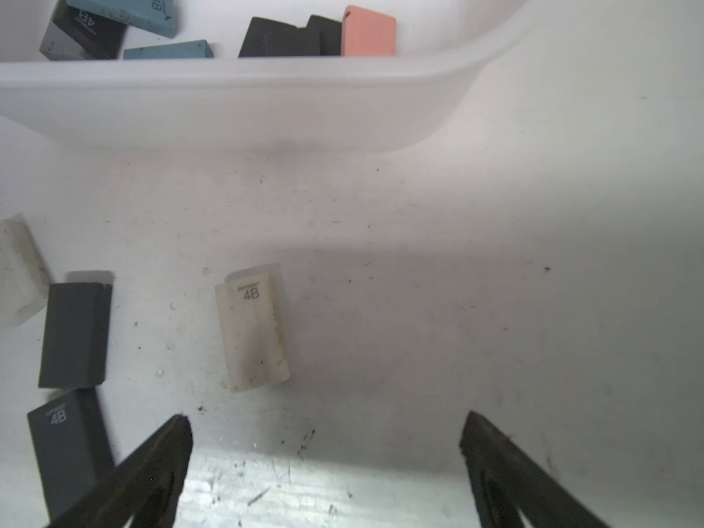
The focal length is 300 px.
If the translucent white eraser at (x=5, y=261) tows the grubby white eraser at (x=248, y=312) behind it, which way is the pair heading in the image, right or left? Return JSON. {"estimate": "left"}
Would shifting the grubby white eraser at (x=248, y=312) a little to the right in the picture bring it closer to the translucent white eraser at (x=5, y=261) there? Return JSON. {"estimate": "no"}
Going by the picture, should the dark eraser at (x=78, y=301) be shifted right or left to make it more off-centre? Return JSON. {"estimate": "left"}
If this picture were projected onto a screen, which side would the dark eraser at (x=78, y=301) be on for the audience in front: right or left? Return JSON. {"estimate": "left"}
